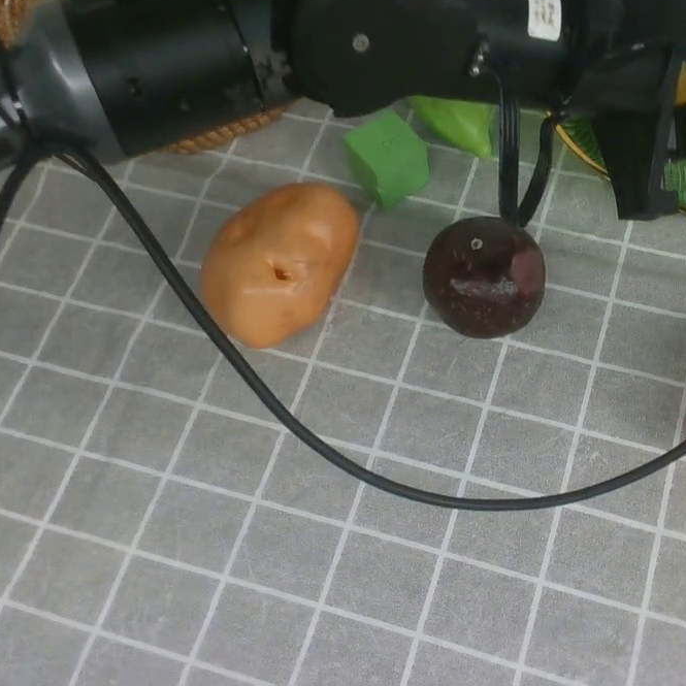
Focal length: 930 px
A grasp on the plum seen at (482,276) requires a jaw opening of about 6 cm.
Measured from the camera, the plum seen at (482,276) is 46 cm away.
